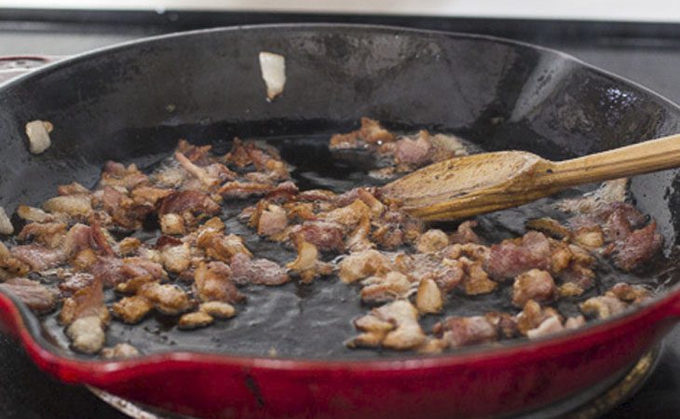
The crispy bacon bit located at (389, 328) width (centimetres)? 1.7
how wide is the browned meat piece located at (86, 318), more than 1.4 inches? No
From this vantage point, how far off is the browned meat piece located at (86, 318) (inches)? 19.6
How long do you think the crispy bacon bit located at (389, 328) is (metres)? 0.028
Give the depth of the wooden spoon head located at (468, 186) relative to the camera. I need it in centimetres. 57.2
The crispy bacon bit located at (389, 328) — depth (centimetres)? 48.6
